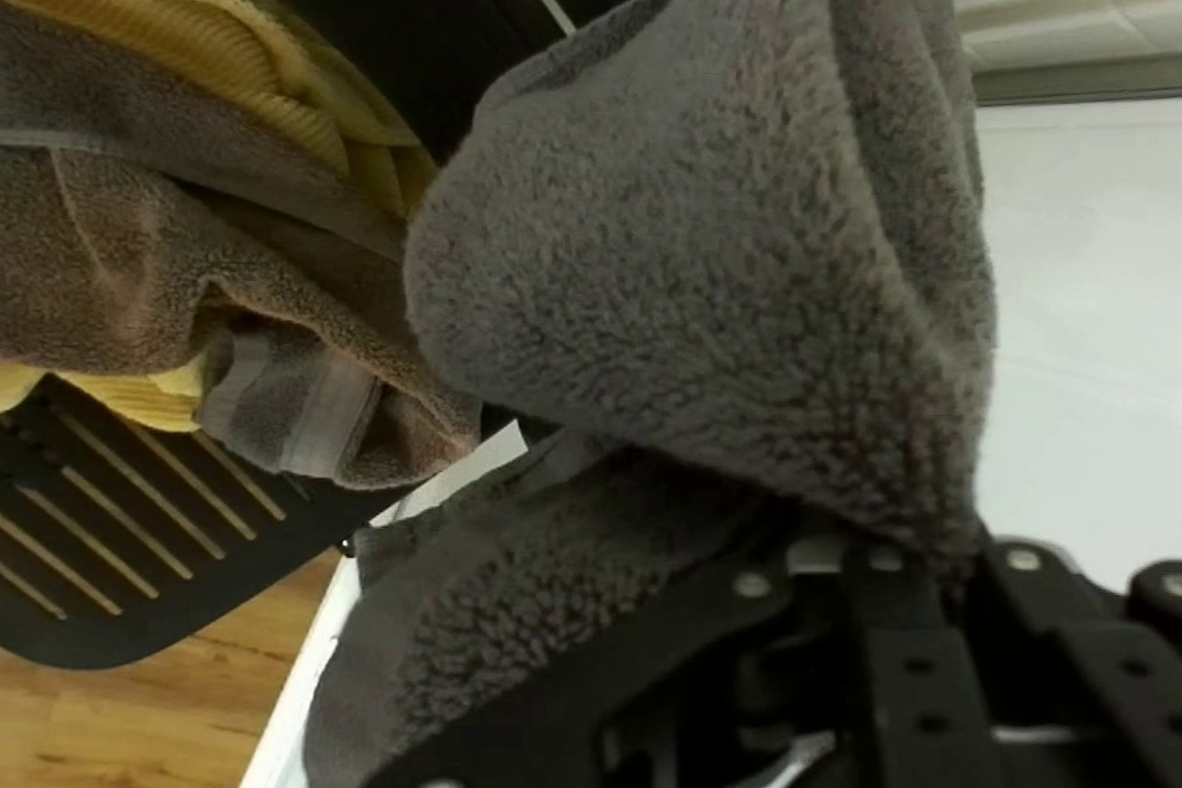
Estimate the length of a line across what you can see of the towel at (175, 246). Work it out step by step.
Physical span: about 15.7 cm
Edge pixels: (135, 374), (221, 100)
Span in the image = sqrt((221 - 135)^2 + (374 - 100)^2) = 287 px
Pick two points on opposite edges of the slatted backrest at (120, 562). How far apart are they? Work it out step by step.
Physical span: about 18.3 cm
Edge pixels: (87, 667), (162, 433)
Span in the image = sqrt((162 - 87)^2 + (667 - 433)^2) = 246 px
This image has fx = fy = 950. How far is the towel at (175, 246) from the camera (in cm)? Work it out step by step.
Depth = focal length * physical span / span in the image = 950 * 15.7 / 287 = 52.0 cm
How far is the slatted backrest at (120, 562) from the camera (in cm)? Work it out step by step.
Depth = focal length * physical span / span in the image = 950 * 18.3 / 246 = 70.7 cm
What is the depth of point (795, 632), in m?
0.120
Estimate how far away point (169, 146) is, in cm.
49.7
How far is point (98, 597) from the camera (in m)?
0.700
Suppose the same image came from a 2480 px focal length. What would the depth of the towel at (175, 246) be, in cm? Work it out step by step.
Depth = focal length * physical span / span in the image = 2480 * 15.7 / 287 = 135.7 cm
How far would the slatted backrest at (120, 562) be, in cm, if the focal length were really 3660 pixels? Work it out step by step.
Depth = focal length * physical span / span in the image = 3660 * 18.3 / 246 = 272.3 cm
